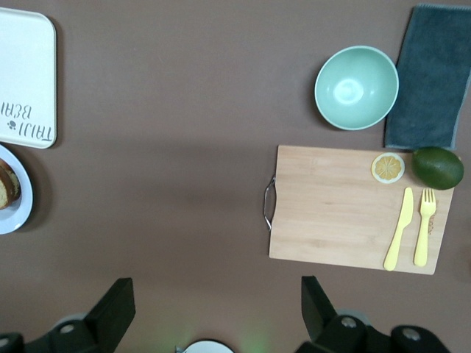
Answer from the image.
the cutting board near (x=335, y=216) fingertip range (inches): 18
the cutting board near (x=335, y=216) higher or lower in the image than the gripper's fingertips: higher
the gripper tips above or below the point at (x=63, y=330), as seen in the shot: above
